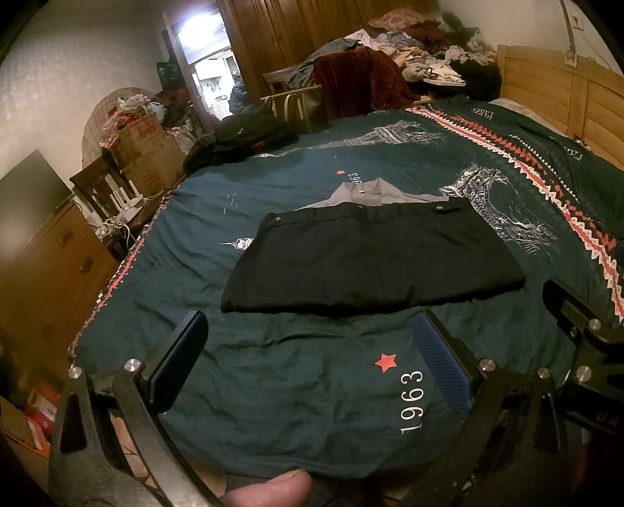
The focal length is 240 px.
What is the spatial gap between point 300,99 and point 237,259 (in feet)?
3.008

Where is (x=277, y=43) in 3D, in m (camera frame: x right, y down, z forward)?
(-0.261, -1.684, 1.415)

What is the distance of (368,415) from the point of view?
23.6 centimetres

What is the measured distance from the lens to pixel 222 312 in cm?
39.3

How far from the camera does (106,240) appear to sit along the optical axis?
1071 mm

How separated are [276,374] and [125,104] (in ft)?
6.400

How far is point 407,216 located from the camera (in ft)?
1.531

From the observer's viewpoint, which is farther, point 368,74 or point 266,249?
point 368,74

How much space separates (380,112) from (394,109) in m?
0.123

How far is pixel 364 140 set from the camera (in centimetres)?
88.2

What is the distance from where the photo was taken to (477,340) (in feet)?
0.855

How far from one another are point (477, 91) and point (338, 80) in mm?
876

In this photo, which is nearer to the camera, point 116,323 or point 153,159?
point 116,323

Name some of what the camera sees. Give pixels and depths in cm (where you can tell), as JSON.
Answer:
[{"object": "chair", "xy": [279, 76], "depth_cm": 156.2}, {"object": "dark green bedspread", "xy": [273, 382], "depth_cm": 29.1}, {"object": "wooden dresser", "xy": [51, 265]}, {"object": "black garment", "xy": [374, 257], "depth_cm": 39.7}, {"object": "grey collared garment", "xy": [367, 193], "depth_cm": 57.4}]

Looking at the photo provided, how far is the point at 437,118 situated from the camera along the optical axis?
0.908 m

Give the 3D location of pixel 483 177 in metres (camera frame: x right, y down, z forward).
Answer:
(0.468, -0.191, 0.499)

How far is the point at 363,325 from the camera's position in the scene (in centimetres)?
33.6
